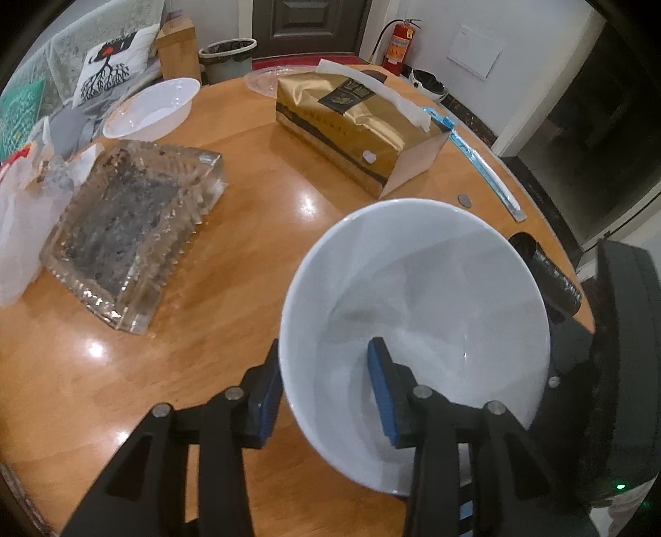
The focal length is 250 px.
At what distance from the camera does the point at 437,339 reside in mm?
141

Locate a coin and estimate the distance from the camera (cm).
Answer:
(465, 201), 24.7 cm

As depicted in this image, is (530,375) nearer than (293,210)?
Yes

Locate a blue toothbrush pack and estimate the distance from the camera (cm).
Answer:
(474, 156), 28.4 cm

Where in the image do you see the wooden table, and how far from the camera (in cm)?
(230, 255), 18.5 cm

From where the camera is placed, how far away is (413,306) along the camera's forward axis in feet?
0.47

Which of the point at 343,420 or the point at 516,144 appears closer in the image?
the point at 343,420

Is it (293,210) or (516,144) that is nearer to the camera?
(293,210)

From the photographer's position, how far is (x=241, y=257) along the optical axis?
0.18m

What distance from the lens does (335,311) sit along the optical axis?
126 mm

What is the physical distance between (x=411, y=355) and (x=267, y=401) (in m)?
0.09

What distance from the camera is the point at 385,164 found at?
184 mm

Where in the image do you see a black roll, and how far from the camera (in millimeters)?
(545, 273), 191 millimeters

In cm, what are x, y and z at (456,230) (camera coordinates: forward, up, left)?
(11.9, 2.5, -6.7)

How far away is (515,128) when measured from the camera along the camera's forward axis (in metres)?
0.93

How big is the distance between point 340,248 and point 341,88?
17.7 cm

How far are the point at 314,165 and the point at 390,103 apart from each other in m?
0.10

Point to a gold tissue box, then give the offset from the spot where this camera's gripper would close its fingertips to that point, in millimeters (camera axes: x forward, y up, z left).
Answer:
[360,132], offset (48, 153, -25)

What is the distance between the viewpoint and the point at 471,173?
272 mm

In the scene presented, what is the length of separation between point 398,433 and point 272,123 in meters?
0.31

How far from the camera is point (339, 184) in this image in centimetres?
22.6

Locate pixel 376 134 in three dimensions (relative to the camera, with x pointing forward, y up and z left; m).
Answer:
(0.170, 0.112, -0.037)

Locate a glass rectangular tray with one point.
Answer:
[136,231]
